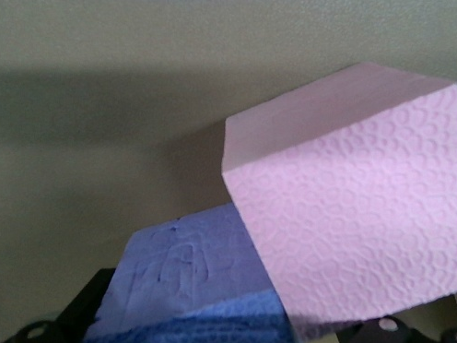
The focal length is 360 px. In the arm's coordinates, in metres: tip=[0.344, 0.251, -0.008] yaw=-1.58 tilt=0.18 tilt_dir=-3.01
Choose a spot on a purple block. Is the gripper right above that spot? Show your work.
Purple block: at (191, 288)
Spot straight below the gripper: (224, 270)
Gap right in the picture ≈ -0.009 m
Gap up in the picture ≈ 0.028 m, ignoring height (the point only appears below the landing spot because of the viewpoint)
Picture right, in the arm's axes = (cos(yaw), sin(yaw)) = (cos(-1.58), sin(-1.58)) = (-0.009, -1.000)
Picture up, in the arm's axes = (-sin(yaw), cos(yaw)) = (1.000, -0.009)
Move = gap right × picture right + gap up × picture up = -0.009 × (-0.009, -1.000) + 0.028 × (1.000, -0.009) = (0.028, 0.009) m
Target = tip + move = (0.344, 0.251) + (0.028, 0.009) = (0.372, 0.260) m
Distance to move = √(0.028² + 0.009²) = 0.029 m
Lined up (within 0.02 m)? 0.029 ≥ 0.02, so no
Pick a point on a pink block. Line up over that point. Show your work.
Pink block: at (366, 195)
Spot straight below the gripper: (224, 270)
Gap right in the picture ≈ 0.039 m
Gap up in the picture ≈ 0.064 m
Picture right, in the arm's axes = (cos(yaw), sin(yaw)) = (cos(-1.58), sin(-1.58)) = (-0.009, -1.000)
Picture up, in the arm's axes = (-sin(yaw), cos(yaw)) = (1.000, -0.009)
Move = gap right × picture right + gap up × picture up = 0.039 × (-0.009, -1.000) + 0.064 × (1.000, -0.009) = (0.064, -0.040) m
Target = tip + move = (0.344, 0.251) + (0.064, -0.040) = (0.408, 0.211) m
Distance to move = √(0.064² + (-0.040)²) = 0.075 m
Lined up before the move (within 0.02 m)? 0.075 ≥ 0.02, so no
